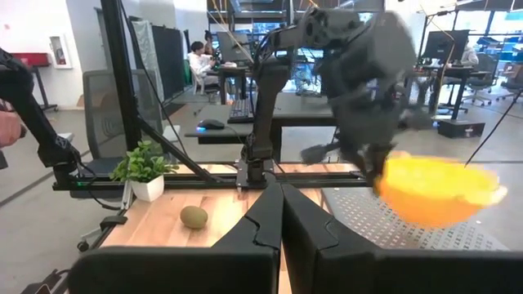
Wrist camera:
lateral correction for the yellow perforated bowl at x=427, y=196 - Right.
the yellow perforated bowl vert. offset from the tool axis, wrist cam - Down 4.4 inches.
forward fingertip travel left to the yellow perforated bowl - 7.4 inches.
